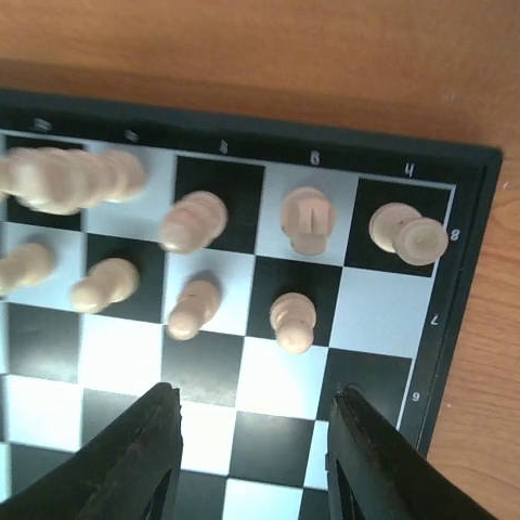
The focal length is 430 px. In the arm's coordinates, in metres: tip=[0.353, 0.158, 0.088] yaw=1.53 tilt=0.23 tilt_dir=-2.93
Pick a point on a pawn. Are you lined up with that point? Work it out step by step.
Pawn: at (109, 282)
Where the gripper would land: (269, 320)
Offset right in the picture ≈ -0.053 m
Offset up in the picture ≈ 0.015 m
Picture right, in the arm's axes = (cos(yaw), sin(yaw)) = (cos(1.53), sin(1.53)) = (0.041, 0.999)
Picture up, in the arm's axes = (-sin(yaw), cos(yaw)) = (-0.999, 0.041)
Move = offset right · picture right + offset up · picture up = -0.053 · (0.041, 0.999) + 0.015 · (-0.999, 0.041) = (-0.017, -0.052) m
New position = tip + move = (0.353, 0.158) + (-0.017, -0.052) = (0.336, 0.106) m
Distance to move = √((-0.017)² + (-0.052)²) = 0.055 m
Lined up (within 0.02 m)? 0.055 ≥ 0.02, so no
